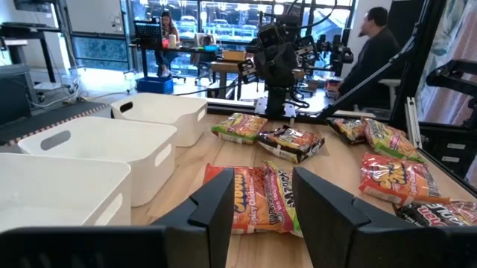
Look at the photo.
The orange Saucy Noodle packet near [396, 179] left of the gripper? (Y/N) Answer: N
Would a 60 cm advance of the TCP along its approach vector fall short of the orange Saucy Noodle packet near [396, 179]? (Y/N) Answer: N
